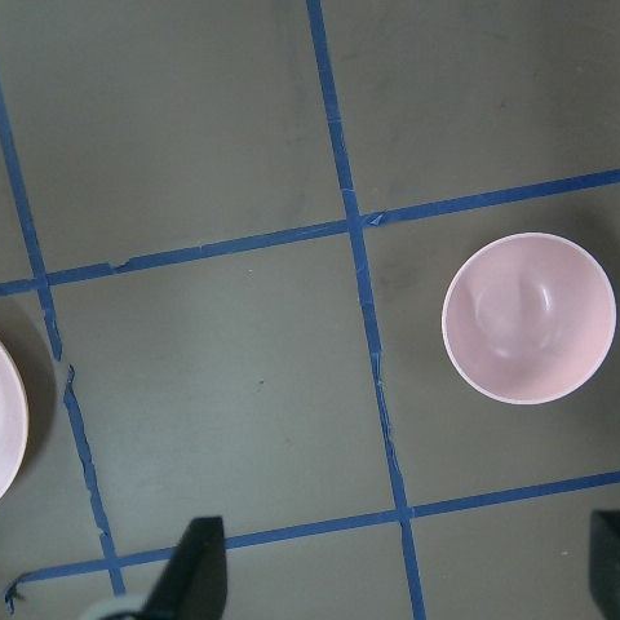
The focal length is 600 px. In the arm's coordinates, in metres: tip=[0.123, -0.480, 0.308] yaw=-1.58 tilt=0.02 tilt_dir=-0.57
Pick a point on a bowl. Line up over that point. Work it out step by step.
Bowl: pixel (530, 315)
Going straight down, the gripper lands at: (373, 352)
Offset right in the picture ≈ 0.121 m
Offset up in the picture ≈ 0.027 m
Picture right, in the arm's axes = (cos(yaw), sin(yaw)) = (cos(-1.58), sin(-1.58)) = (-0.009, -1.000)
Picture up, in the arm's axes = (-sin(yaw), cos(yaw)) = (1.000, -0.009)
Move = offset right * picture right + offset up * picture up = 0.121 * (-0.009, -1.000) + 0.027 * (1.000, -0.009) = (0.026, -0.121) m
Target = tip + move = (0.123, -0.480) + (0.026, -0.121) = (0.149, -0.601) m
Length of the move = sqrt(0.026^2 + (-0.121)^2) = 0.124 m
Lined up before the move (within 0.02 m)? 0.124 >= 0.02, so no
